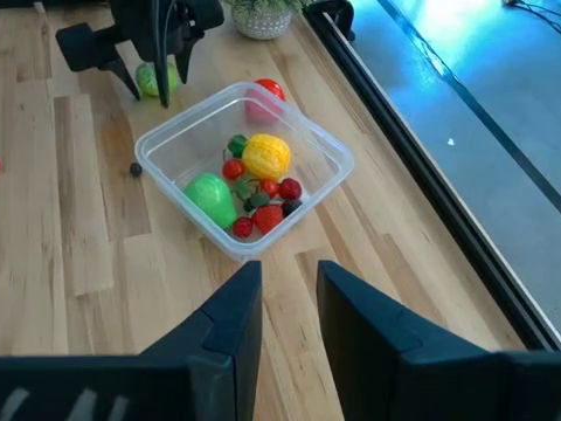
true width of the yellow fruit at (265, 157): 5.2 centimeters.
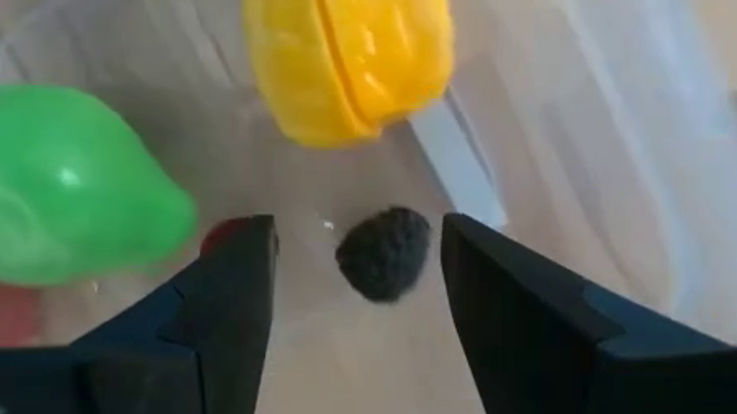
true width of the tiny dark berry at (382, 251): 2.9 centimeters.
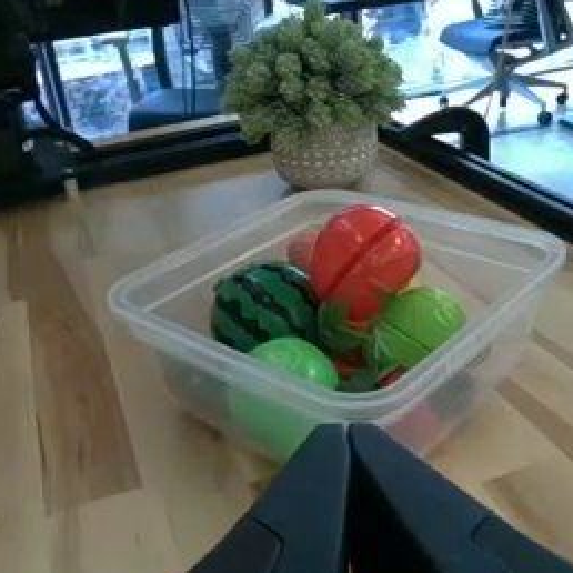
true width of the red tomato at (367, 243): 5.3 centimeters.
